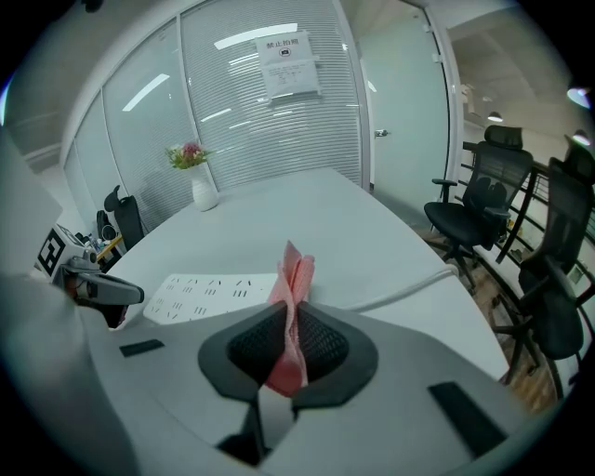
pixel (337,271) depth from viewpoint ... 181mm
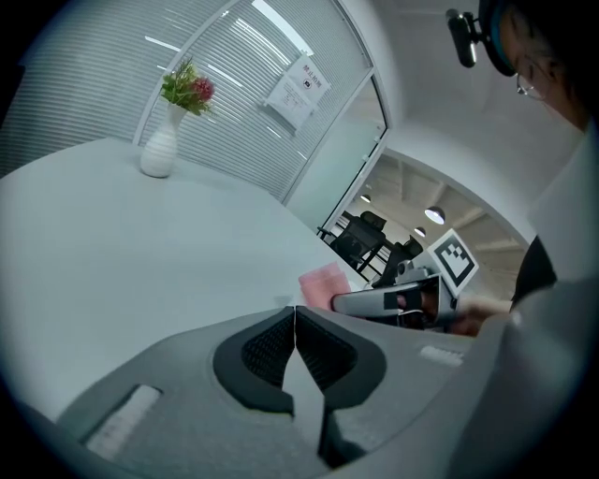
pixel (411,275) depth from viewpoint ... 156mm
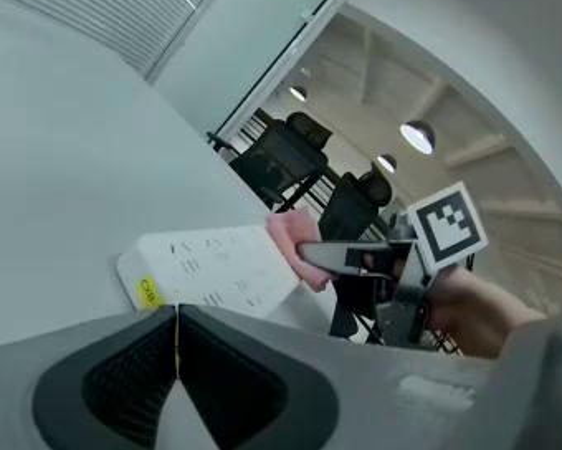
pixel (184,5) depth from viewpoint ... 776mm
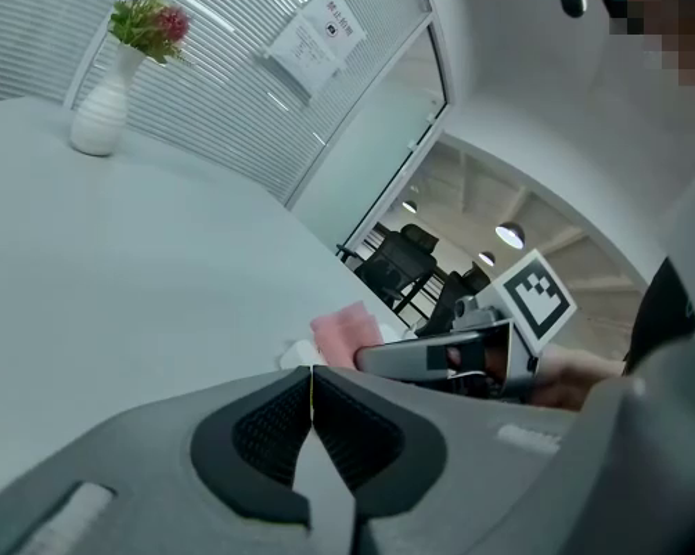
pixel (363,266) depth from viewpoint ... 1977mm
